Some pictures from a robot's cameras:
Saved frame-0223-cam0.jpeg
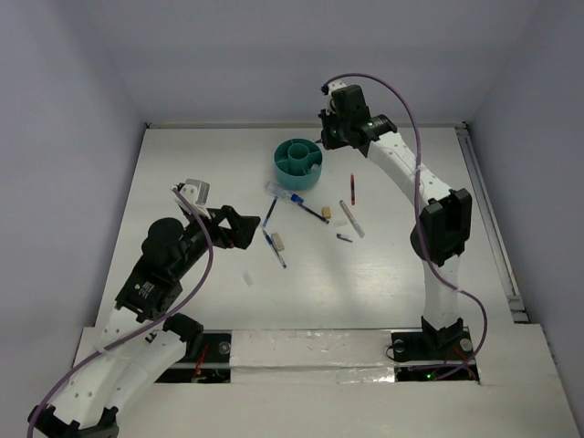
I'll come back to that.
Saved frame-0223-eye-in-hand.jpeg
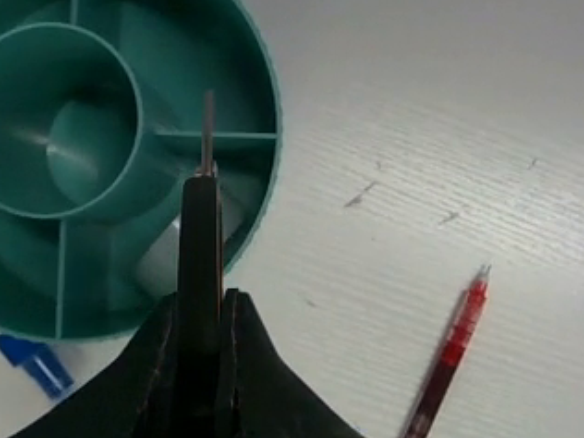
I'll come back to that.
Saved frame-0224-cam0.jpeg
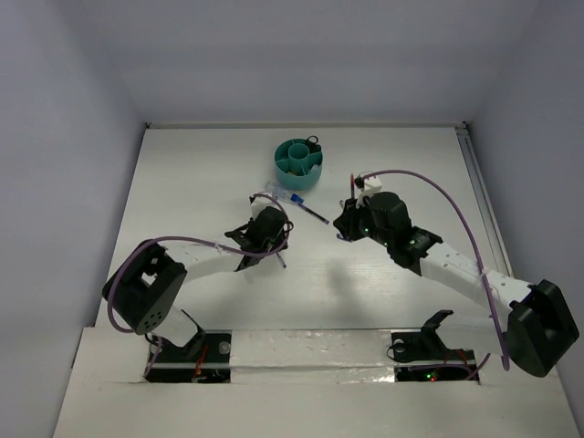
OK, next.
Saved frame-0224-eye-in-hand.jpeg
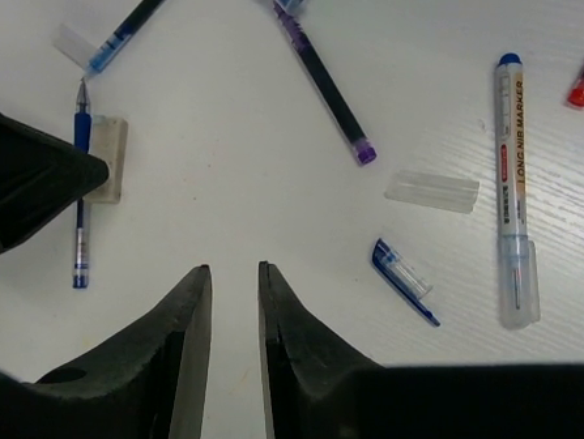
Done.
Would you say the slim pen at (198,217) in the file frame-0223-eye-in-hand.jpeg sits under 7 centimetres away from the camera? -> No
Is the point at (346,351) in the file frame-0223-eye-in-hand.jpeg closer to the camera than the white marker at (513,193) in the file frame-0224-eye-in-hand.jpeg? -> No
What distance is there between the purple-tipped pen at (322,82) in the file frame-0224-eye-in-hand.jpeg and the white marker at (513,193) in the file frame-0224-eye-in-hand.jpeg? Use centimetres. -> 11.4 centimetres
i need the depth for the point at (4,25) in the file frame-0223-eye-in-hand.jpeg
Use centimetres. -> 27.9 centimetres
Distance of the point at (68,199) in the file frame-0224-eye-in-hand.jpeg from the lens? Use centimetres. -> 26.1 centimetres
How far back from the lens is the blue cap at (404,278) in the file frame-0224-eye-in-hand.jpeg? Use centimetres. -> 26.6 centimetres
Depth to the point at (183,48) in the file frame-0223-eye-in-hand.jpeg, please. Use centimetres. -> 30.8 centimetres
